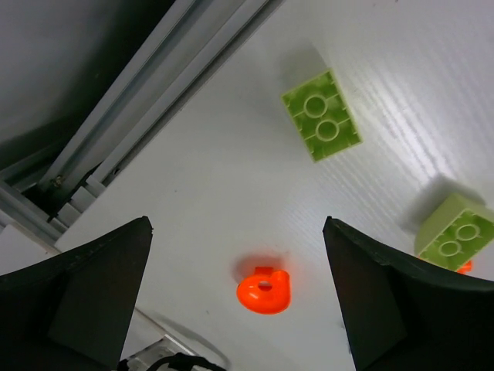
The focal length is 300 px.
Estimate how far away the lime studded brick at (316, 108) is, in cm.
17.6
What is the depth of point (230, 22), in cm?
18.8
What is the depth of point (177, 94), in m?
0.22
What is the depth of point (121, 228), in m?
0.12
